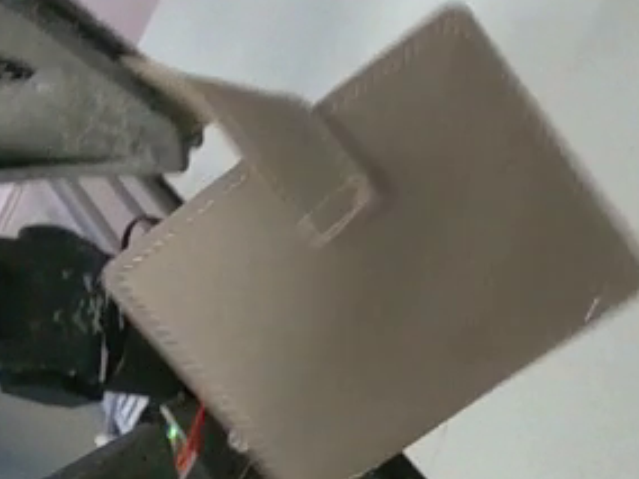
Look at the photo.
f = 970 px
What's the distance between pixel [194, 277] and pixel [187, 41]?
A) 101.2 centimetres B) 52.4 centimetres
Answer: B)
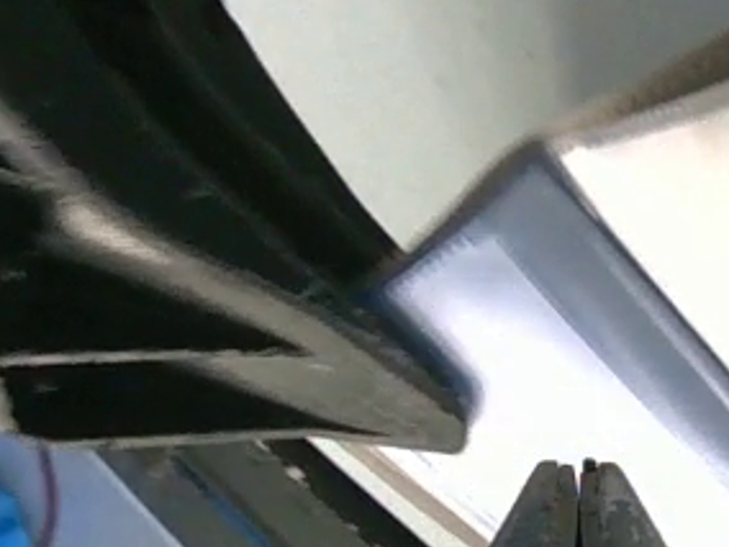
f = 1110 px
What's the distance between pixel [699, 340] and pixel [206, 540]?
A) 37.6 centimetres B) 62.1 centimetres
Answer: A)
